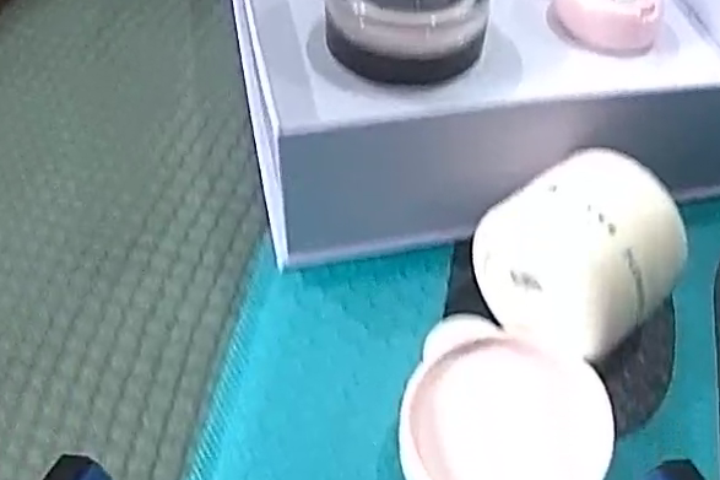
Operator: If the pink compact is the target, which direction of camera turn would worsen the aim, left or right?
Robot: left
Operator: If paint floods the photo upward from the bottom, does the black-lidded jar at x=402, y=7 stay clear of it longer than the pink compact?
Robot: yes
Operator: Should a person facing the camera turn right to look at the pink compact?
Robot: no
